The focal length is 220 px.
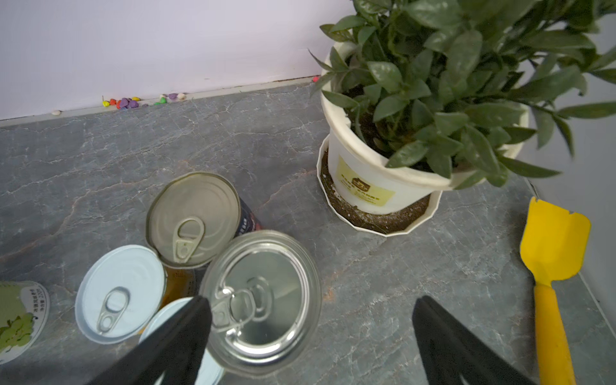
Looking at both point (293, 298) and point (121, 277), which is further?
point (121, 277)

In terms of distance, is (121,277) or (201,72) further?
(201,72)

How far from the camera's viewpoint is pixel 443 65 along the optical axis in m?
0.13

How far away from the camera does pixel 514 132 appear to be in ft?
0.44

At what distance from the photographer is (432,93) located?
0.13 metres

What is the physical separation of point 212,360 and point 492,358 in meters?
0.20

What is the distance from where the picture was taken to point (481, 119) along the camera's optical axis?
0.12 metres

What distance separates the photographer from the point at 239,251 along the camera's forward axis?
0.16 meters

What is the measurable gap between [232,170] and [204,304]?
230 millimetres

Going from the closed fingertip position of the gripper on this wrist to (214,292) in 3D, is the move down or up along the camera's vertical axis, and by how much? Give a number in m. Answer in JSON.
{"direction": "down", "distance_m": 0.018}

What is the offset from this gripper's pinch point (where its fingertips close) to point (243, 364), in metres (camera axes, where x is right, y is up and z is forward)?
(-0.042, -0.053, 0.040)

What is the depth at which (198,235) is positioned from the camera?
0.552ft

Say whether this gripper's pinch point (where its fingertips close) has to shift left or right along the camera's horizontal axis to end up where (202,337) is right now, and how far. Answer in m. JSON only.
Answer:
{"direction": "left", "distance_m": 0.046}

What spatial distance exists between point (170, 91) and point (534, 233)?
21.08 inches

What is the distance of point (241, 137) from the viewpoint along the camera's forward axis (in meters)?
0.32

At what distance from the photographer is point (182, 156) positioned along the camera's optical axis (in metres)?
0.31

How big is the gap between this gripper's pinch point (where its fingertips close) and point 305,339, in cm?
6.5

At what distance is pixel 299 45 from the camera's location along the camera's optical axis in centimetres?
31.1

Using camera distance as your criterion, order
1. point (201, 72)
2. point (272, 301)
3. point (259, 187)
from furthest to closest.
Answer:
point (201, 72), point (259, 187), point (272, 301)

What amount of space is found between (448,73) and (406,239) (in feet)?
0.67

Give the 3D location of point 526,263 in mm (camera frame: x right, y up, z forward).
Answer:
(262, -86, 260)

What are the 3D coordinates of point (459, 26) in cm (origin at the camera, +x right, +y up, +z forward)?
(7.5, 7.5, 10.8)

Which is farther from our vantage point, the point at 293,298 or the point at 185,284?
the point at 185,284

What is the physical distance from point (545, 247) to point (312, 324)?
1.028 feet

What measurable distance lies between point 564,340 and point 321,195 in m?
0.28

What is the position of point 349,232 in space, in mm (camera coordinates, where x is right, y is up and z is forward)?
(51, -54, 276)

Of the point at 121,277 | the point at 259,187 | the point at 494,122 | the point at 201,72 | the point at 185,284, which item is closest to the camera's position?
the point at 494,122
